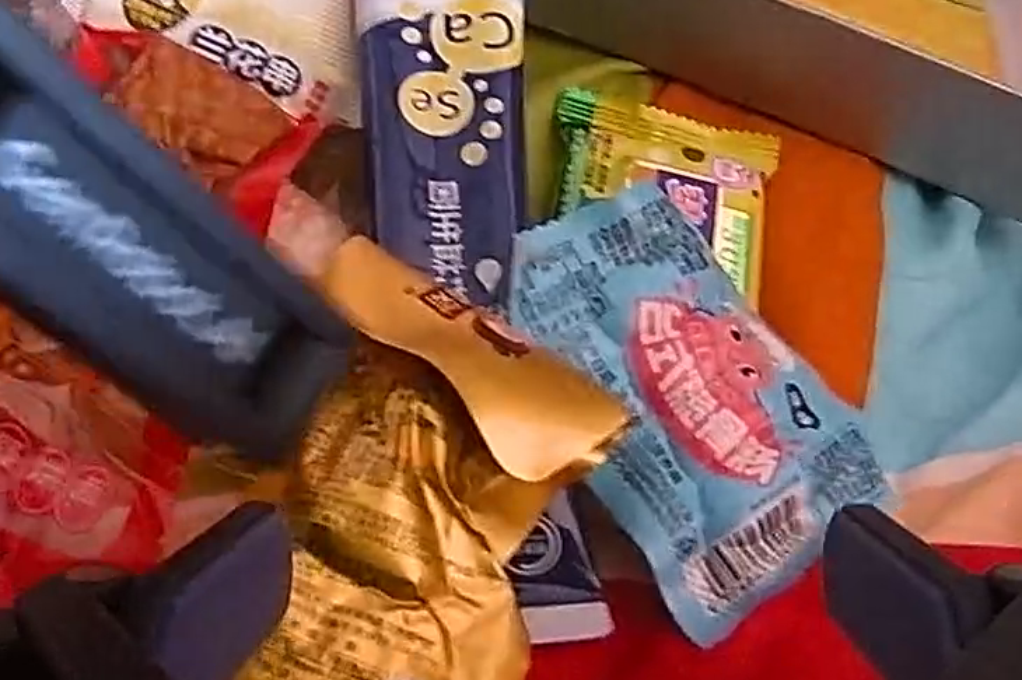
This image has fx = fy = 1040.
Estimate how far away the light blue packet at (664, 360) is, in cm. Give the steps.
True size ≈ 8.7 cm
Endpoints: (569, 214), (801, 572)
Apparent size = √((801 - 569)² + (572 - 214)²) = 427 px
Distance from the camera = focal length · true size / apparent size = 1040 · 8.7 / 427 = 21.2 cm
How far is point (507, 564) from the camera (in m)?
0.187
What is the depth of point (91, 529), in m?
0.160
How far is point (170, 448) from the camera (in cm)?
16.9
